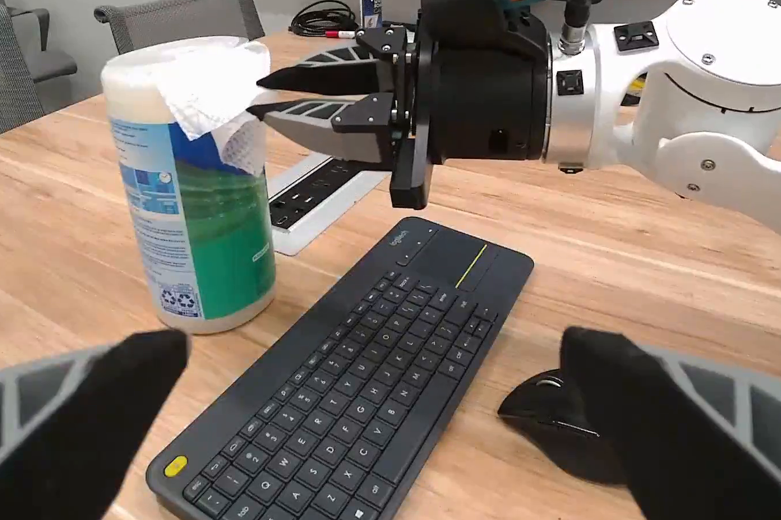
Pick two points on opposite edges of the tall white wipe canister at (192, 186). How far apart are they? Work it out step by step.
Physical span ~ 9.9 cm
Opposite edges: (127, 198), (264, 174)
Apparent span = sqrt((264 - 127)**2 + (198 - 174)**2) = 139 px
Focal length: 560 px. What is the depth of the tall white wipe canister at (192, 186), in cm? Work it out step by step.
Depth = focal length * physical span / apparent span = 560 * 9.9 / 139 = 39.9 cm
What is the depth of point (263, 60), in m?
0.381
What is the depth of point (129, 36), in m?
1.100
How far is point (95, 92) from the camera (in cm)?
224.3
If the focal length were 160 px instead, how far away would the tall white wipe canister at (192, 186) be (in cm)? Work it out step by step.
Depth = focal length * physical span / apparent span = 160 * 9.9 / 139 = 11.4 cm
